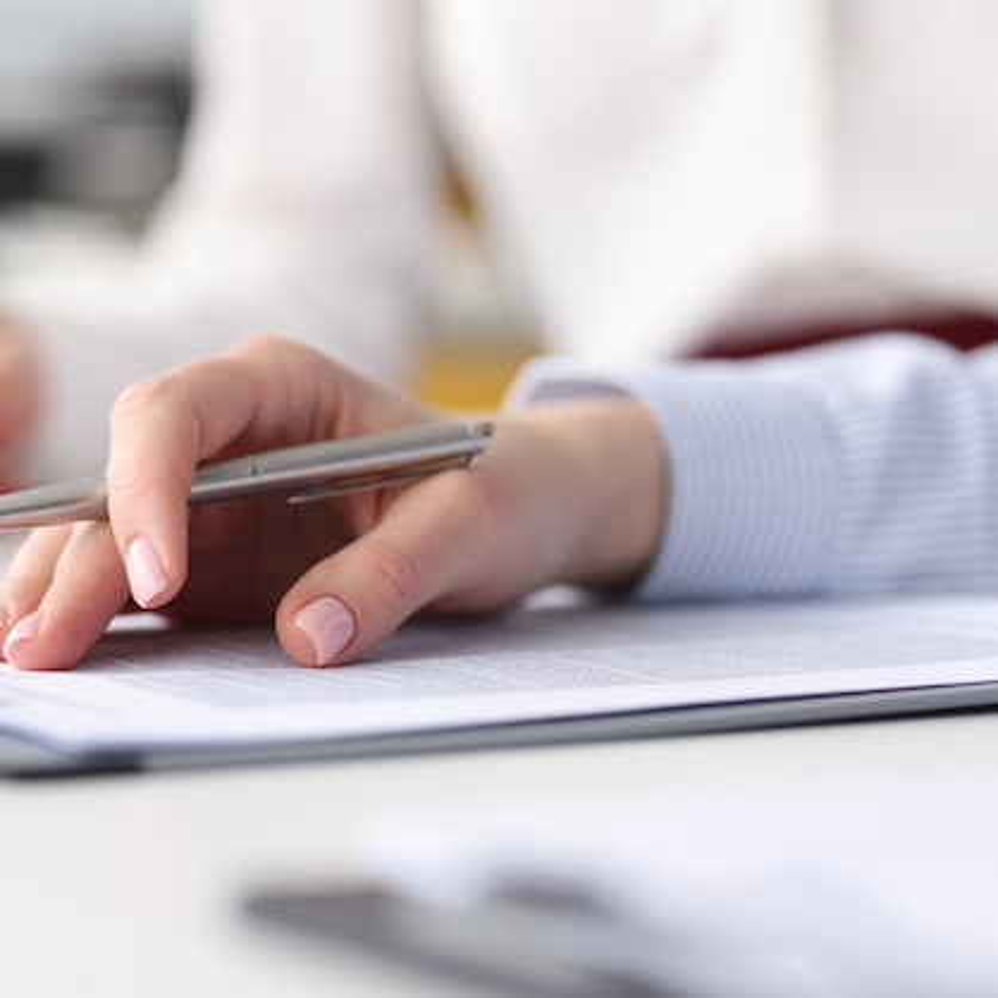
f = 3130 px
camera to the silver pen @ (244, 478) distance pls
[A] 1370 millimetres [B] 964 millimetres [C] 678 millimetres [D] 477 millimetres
C
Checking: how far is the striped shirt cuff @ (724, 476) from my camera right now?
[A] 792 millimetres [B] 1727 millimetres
A
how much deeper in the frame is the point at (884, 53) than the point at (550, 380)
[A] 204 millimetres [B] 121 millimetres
A
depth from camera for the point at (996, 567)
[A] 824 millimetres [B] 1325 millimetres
A
